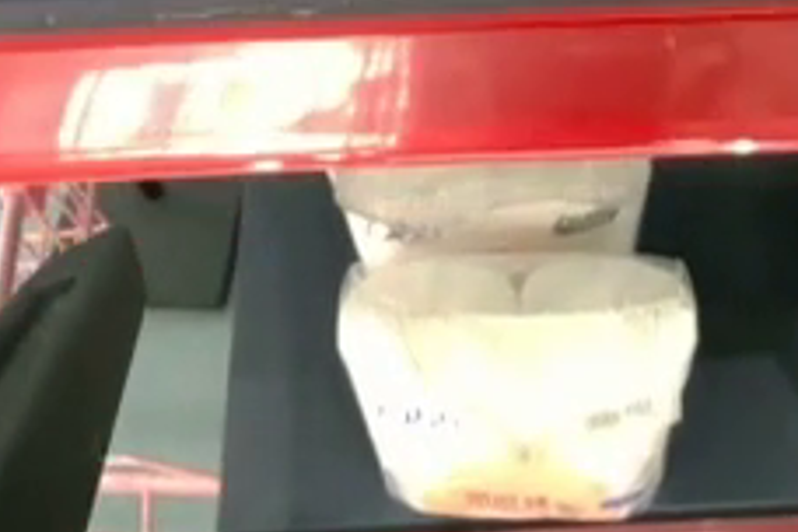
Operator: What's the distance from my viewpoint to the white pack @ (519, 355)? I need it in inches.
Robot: 20.3 inches
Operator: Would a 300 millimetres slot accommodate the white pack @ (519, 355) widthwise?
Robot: Yes
